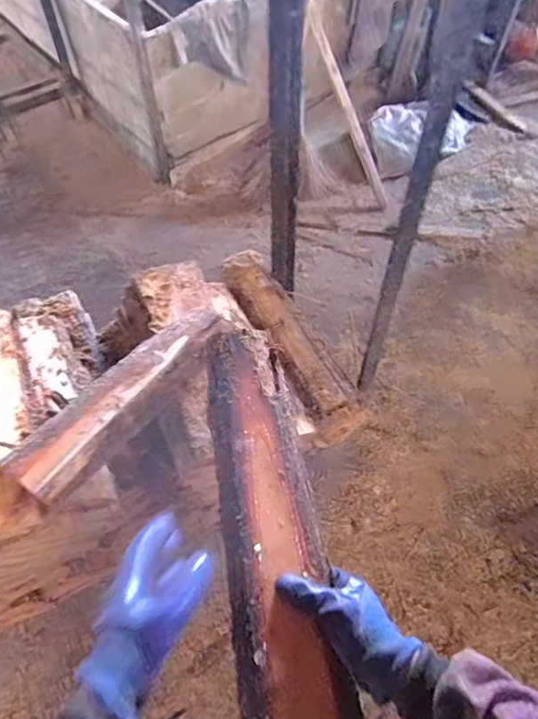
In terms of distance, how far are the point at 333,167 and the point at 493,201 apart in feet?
2.350

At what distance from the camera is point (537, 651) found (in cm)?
127.0

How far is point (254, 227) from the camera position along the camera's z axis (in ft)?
6.922

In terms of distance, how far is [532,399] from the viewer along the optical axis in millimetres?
1721

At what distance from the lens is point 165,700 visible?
1140 millimetres

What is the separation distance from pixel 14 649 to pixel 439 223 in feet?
6.837

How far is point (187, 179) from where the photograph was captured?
2232 mm

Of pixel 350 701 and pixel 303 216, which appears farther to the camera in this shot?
pixel 303 216

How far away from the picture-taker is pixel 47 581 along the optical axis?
3.322 ft

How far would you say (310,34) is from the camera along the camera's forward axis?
6.917ft

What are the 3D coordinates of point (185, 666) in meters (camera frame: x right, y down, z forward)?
(-0.210, 0.772, 1.193)

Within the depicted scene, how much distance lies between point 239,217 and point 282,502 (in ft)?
5.794

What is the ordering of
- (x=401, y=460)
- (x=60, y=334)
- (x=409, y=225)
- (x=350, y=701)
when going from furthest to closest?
(x=401, y=460), (x=60, y=334), (x=409, y=225), (x=350, y=701)

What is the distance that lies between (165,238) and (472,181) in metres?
1.387

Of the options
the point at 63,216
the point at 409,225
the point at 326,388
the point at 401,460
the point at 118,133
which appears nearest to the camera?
the point at 409,225

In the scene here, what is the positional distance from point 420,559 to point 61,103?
2588mm

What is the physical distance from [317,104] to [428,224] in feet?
2.359

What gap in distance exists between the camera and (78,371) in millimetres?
1000

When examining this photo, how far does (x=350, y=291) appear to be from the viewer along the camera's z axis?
1912 mm

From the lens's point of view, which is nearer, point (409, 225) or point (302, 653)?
point (302, 653)

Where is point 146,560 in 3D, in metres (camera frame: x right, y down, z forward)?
(-0.113, 0.184, 0.440)

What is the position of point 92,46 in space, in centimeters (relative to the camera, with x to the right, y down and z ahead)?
(-72.5, -127.6, 209.2)

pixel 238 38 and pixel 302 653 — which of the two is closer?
pixel 302 653
